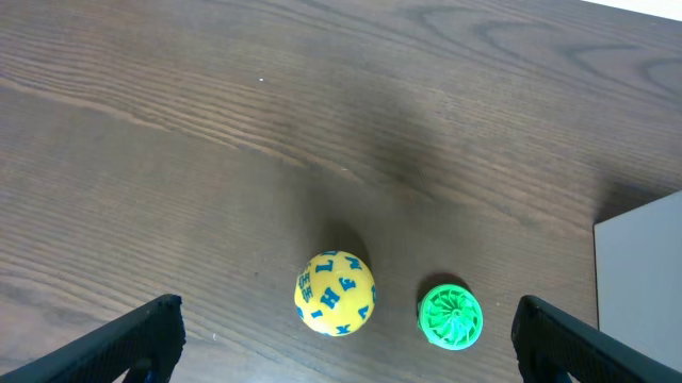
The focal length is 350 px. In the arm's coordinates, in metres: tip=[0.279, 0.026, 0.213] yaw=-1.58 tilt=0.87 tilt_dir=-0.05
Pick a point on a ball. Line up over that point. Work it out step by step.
Ball: at (335, 294)
Spot straight below the gripper: (330, 330)
Gap right in the image ≈ 0.003 m
Gap up in the image ≈ 0.024 m
Image right, in the arm's axes = (cos(yaw), sin(yaw)) = (cos(-1.58), sin(-1.58)) = (-0.009, -1.000)
Image up, in the arm's axes = (-sin(yaw), cos(yaw)) = (1.000, -0.009)
Move = gap right × image right + gap up × image up = 0.003 × (-0.009, -1.000) + 0.024 × (1.000, -0.009) = (0.024, -0.003) m
New position = tip + move = (0.279, 0.026) + (0.024, -0.003) = (0.303, 0.023) m
Length of the move = √(0.024² + (-0.003)²) = 0.024 m
Already lined up (within 0.02 m)? 0.024 ≥ 0.02, so no
